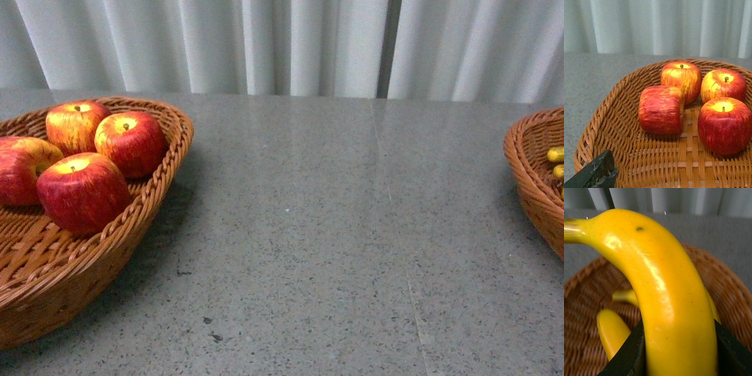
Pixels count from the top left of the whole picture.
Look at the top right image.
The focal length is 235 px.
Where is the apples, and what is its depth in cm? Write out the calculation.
Location: (725, 125)
Opposite edges: (725, 97), (725, 156)
Apparent size = 156 − 97 = 59 px
Real size ≈ 7.1 cm
Distance = focal length × real size ÷ apparent size = 235 × 7.1 ÷ 59 = 28.3 cm
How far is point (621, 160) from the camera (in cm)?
27.4
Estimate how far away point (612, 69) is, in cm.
57.4
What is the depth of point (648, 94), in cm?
30.9
